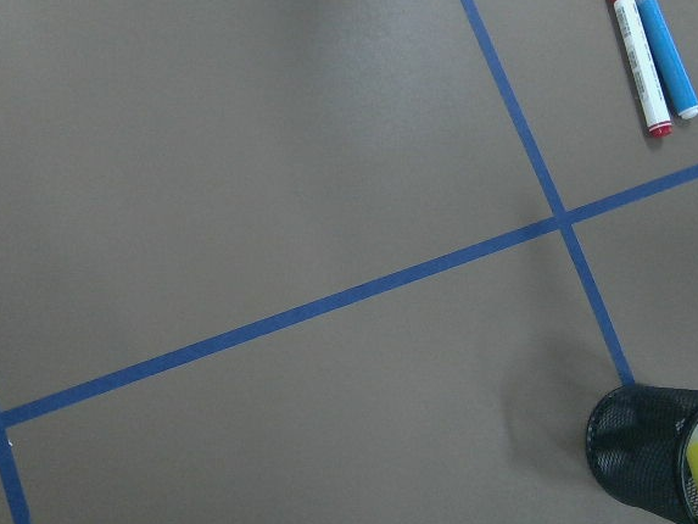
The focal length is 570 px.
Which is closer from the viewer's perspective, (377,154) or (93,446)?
(93,446)

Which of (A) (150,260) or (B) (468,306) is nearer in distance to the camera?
(A) (150,260)

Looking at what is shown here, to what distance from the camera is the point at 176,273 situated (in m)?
0.375

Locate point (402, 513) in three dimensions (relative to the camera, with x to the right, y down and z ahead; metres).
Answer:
(0.035, 0.164, 0.372)

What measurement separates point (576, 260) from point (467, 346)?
0.105 m

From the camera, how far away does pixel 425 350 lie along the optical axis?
38.9 cm

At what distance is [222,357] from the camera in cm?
37.1

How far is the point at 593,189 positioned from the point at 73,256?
37.1 centimetres

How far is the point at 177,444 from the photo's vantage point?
1.179 ft

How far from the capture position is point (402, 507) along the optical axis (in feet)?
1.221

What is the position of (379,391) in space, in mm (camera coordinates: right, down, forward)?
(20, 87, 381)

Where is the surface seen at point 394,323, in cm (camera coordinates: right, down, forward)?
(3.1, 4.2, 38.9)

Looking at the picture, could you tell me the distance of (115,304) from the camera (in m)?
0.367

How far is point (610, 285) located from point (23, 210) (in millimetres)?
410

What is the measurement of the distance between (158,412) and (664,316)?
36.1 centimetres

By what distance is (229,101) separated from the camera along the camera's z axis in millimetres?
397

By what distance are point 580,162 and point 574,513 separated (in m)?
0.250

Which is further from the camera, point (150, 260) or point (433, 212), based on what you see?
point (433, 212)

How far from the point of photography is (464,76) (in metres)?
0.424

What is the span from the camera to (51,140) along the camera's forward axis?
37.6cm

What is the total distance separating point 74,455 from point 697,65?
54.0 cm
